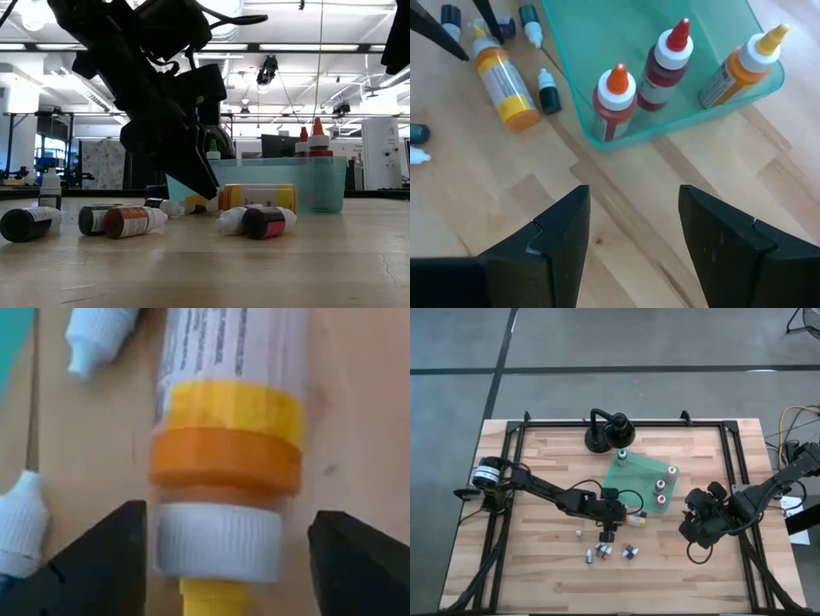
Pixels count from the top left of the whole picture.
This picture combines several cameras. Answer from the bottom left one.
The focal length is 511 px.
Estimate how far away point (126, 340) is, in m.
0.147
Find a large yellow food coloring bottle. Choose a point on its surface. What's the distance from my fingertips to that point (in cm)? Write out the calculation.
Where the fingertips would meet: pixel (235, 526), depth ≈ 11.0 cm
Large yellow food coloring bottle: pixel (229, 337), depth ≈ 10.8 cm
Forward = object depth - fingertip depth = 10.8 - 11.0 = -0.2 cm
Right of the fingertips ≈ -0.1 cm
Down from the fingertips ≈ -4.0 cm
Total distance = √(forward² + right² + down²) = √((-0.2)² + (-0.1)² + (-4.0)²) = 4.0 cm
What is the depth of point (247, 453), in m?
0.101
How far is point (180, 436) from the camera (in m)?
0.104
